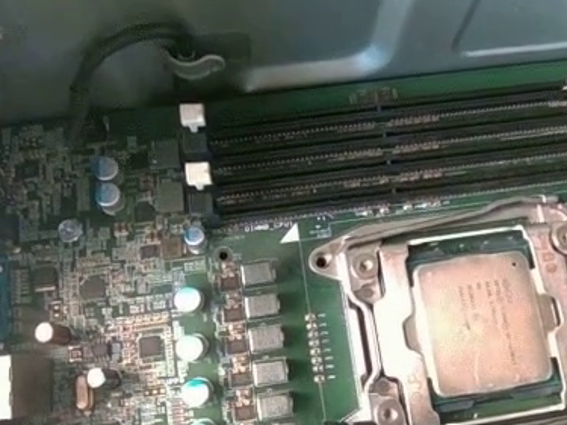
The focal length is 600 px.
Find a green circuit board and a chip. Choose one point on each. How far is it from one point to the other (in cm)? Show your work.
Green circuit board: pixel (138, 344), depth ≈ 19.0 cm
Chip: pixel (487, 327), depth ≈ 18.9 cm
Offset in the image plane ≈ 11.1 cm
Depth offset = 19.0 - 18.9 = 0.1 cm
Straight-line distance = sqrt(offset in the image plane^2 + depth offset^2) = sqrt(11.1^2 + 0.1^2) = 11.1 cm
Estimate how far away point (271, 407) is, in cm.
18.0
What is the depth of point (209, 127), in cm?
20.7
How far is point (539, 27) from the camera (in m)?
0.20
